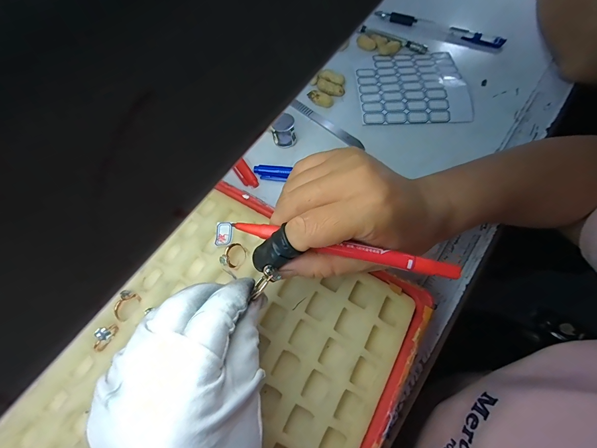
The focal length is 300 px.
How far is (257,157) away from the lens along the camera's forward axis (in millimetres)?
307

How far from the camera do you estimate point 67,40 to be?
408 mm

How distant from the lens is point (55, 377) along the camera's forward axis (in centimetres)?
21.9

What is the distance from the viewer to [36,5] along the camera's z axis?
0.379 meters

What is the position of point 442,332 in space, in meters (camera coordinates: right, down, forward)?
(0.117, 0.088, 0.242)

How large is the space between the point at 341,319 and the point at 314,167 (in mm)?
119

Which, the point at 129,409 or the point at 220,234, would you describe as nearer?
the point at 129,409

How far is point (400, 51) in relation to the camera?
362mm

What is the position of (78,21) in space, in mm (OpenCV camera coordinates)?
(-299, -276, 407)

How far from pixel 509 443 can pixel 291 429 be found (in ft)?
0.481

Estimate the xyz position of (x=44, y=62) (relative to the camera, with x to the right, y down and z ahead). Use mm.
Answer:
(-341, -216, 400)

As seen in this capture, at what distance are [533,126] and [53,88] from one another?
602 mm

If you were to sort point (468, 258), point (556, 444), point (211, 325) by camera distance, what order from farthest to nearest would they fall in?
point (468, 258)
point (556, 444)
point (211, 325)

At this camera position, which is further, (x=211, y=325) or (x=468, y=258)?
(x=468, y=258)

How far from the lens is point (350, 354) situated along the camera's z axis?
217 mm

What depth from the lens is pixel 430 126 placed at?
31.9 cm

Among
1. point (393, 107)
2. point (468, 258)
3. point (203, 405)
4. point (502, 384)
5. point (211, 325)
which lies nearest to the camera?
point (203, 405)

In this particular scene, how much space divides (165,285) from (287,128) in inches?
7.05

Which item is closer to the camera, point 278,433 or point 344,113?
point 278,433

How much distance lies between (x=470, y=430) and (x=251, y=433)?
7.09 inches

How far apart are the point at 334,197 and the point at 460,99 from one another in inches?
10.03

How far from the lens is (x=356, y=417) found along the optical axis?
0.207m

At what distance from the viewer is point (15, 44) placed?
1.243ft
